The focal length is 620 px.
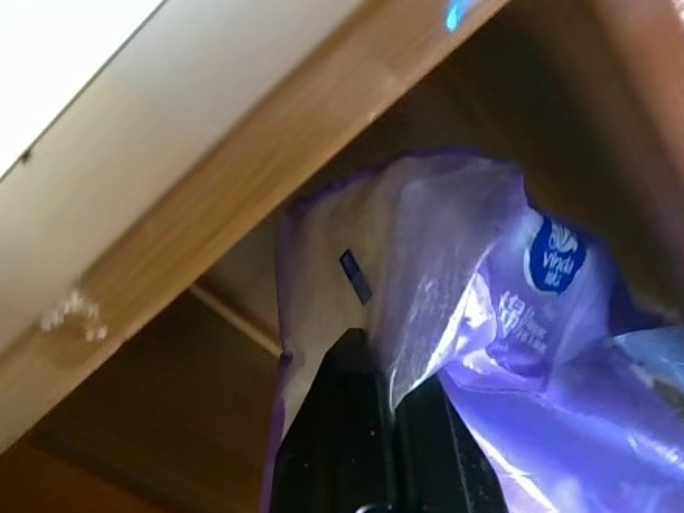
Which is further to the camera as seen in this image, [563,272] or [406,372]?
[563,272]

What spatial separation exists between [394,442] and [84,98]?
8.0cm

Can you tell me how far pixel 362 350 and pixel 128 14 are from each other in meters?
0.073

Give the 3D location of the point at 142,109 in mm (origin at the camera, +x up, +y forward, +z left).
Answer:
(24, 101, 33)

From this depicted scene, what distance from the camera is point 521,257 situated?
11.1 cm

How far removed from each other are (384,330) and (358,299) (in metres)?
0.013

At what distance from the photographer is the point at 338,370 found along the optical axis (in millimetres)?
88

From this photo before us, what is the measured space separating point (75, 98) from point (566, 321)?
9.8 centimetres

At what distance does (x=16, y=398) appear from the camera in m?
0.093

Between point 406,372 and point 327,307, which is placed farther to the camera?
point 327,307

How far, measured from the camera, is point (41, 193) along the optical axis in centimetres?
10.5

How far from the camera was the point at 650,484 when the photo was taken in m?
0.115

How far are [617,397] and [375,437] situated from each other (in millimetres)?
65

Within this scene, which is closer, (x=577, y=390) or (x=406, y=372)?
(x=406, y=372)

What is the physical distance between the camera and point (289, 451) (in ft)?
0.247

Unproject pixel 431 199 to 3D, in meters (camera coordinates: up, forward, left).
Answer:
(0.009, 0.101, -0.014)

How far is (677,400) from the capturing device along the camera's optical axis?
12.8 cm

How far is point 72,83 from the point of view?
0.373 ft

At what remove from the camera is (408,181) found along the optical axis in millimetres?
104

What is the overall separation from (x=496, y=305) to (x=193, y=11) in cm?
7.1

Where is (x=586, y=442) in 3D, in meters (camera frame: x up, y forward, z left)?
(-0.035, 0.112, -0.045)
